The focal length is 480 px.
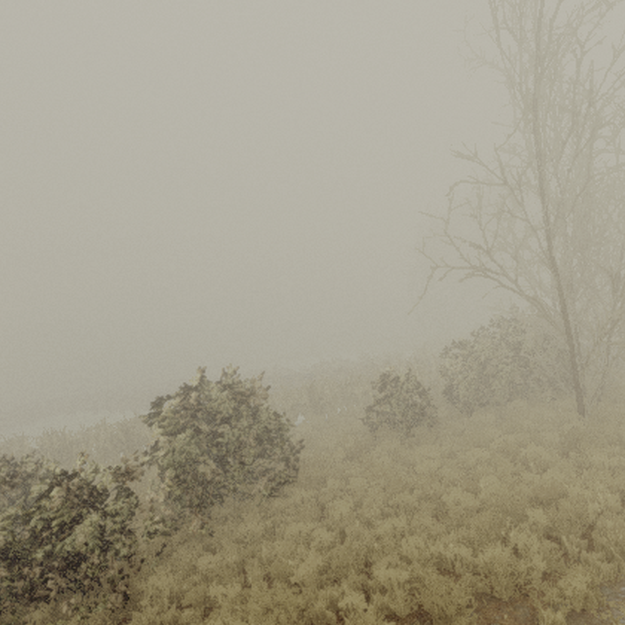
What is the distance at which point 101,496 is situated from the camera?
8.80 m

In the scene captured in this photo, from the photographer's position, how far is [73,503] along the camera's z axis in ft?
25.7

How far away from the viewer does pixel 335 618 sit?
6.20 meters

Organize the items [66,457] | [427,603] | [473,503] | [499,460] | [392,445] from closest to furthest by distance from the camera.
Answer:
1. [427,603]
2. [473,503]
3. [499,460]
4. [392,445]
5. [66,457]

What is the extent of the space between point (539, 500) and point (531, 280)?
33.6ft

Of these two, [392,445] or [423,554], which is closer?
[423,554]

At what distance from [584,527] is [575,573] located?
2.20m

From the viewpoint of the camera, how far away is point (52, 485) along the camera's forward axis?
7.88 m

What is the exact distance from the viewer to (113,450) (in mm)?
21250

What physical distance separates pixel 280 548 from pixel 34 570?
13.4 feet

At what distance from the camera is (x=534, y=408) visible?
14.6 m

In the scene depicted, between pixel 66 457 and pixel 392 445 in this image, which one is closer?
pixel 392 445

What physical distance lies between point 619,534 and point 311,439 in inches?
458

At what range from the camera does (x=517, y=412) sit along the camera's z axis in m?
13.9

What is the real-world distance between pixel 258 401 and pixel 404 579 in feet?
19.0

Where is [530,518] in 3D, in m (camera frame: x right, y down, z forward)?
(3.61, 3.44, 7.23)

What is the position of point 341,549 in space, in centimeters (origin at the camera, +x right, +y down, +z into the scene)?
(47, 382, 711)

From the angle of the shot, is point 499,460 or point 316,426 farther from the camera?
point 316,426

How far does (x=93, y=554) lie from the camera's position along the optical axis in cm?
769

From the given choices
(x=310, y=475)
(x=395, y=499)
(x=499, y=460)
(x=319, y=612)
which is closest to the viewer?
(x=319, y=612)

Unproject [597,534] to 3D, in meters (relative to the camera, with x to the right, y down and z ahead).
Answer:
(4.27, 3.35, 6.44)

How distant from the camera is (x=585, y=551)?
6.38 m
